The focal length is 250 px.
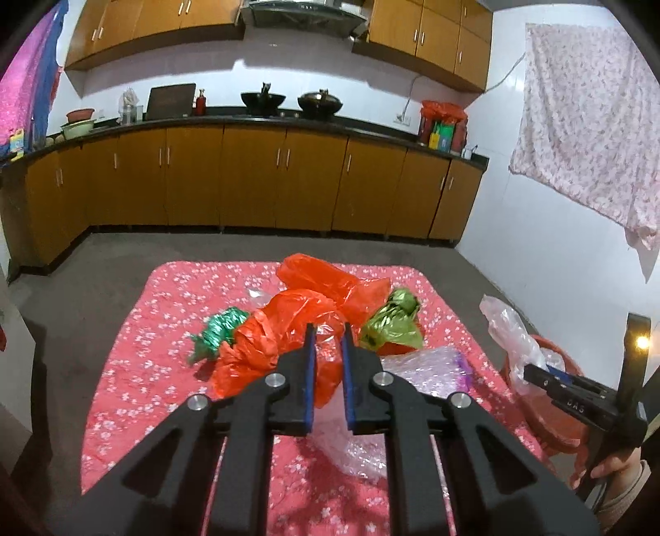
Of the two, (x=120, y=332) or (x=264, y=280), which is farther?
(x=264, y=280)

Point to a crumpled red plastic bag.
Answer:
(268, 334)

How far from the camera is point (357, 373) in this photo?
8.1 centimetres

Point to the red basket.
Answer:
(554, 417)

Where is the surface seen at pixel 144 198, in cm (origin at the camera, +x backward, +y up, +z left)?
(-127.5, 46.3, 119.4)

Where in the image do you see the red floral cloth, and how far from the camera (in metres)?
(164, 330), 0.282 metres

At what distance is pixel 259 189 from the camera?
145.0cm

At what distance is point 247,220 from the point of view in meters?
1.549

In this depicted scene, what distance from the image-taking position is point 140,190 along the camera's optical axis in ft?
4.069

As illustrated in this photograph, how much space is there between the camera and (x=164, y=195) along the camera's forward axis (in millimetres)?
1310

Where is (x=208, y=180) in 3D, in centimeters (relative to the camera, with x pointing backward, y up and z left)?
(-134.6, 53.7, 72.3)

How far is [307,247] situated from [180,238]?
2.784 feet

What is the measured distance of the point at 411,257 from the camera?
1719mm

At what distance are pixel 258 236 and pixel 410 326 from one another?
151.4 centimetres

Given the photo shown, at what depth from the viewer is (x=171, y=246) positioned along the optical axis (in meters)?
1.343

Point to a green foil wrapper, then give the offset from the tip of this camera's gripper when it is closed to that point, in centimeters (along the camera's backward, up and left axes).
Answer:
(220, 327), offset (-13.5, -3.1, 12.3)

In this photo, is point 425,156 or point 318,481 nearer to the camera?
point 318,481

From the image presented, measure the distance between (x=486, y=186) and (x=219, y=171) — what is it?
6.265 ft

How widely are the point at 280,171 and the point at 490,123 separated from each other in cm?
169.6

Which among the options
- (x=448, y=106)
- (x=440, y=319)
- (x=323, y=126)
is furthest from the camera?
(x=448, y=106)

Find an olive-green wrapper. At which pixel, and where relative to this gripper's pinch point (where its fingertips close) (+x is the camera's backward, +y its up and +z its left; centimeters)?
(392, 322), offset (-10.7, -1.6, -6.2)

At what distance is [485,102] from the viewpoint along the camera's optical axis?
1.463 meters
